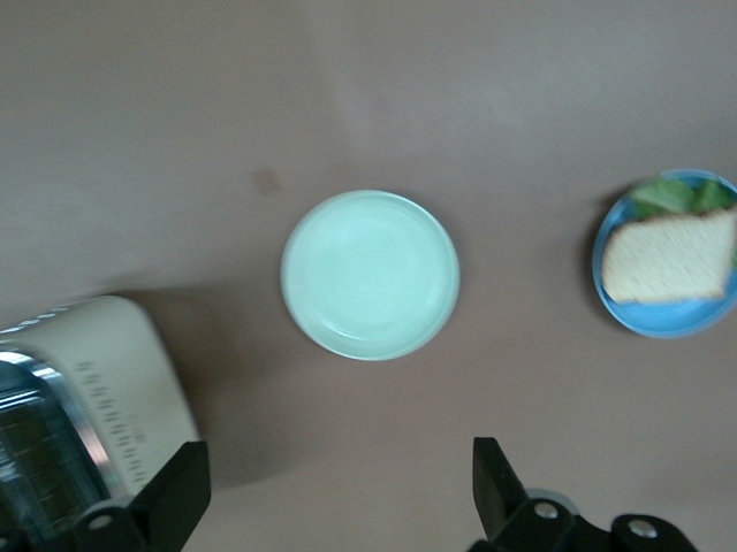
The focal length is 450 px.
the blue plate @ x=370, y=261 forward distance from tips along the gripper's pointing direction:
0.371 m
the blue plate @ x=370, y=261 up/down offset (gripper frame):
0.052 m up
